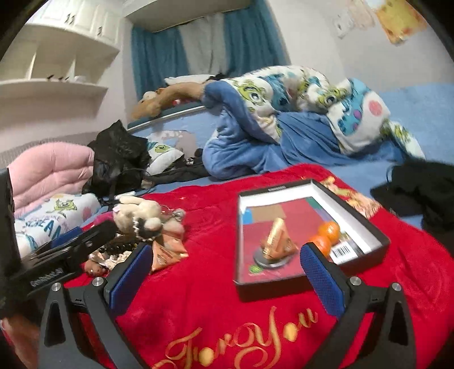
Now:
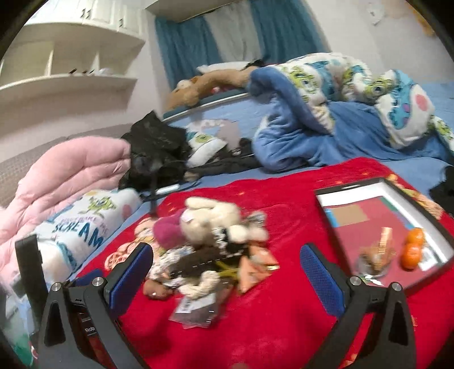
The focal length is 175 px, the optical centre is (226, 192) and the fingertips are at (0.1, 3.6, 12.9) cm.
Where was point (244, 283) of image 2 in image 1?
[153, 264]
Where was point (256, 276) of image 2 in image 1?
[164, 259]
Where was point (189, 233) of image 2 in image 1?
[118, 221]
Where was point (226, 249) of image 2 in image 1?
[139, 234]
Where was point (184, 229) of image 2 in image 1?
[115, 219]
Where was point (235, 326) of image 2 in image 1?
[140, 296]
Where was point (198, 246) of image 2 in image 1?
[126, 233]
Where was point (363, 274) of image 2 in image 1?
[259, 264]
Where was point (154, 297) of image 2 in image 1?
[92, 274]
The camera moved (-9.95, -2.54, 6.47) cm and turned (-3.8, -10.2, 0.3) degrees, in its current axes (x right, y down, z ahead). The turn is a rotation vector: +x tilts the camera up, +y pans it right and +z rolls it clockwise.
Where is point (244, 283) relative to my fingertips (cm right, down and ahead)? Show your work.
Match in image 1: (153, 264)
Lens distortion: too large to triangulate
Depth by eye: about 22.3 cm
Right of the camera: about 2.6 cm
Down from the camera: about 12.9 cm
From the fingertips = (right, down, depth) - fingertips = (2.6, 12.9, 22.3) - (0.1, 3.6, 12.9) = (2.5, 9.3, 9.4) cm
If I closed now, would that point be between the fingertips? no
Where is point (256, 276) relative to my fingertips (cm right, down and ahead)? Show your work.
Match in image 1: (164, 259)
Lens distortion: too large to triangulate
Depth by eye: about 23.4 cm
Right of the camera: about 4.5 cm
Down from the camera: about 12.4 cm
From the fingertips = (right, down, depth) - fingertips = (4.5, 12.4, 23.4) - (0.1, 3.6, 12.9) = (4.4, 8.8, 10.5) cm
If I closed now, would that point be between the fingertips? no
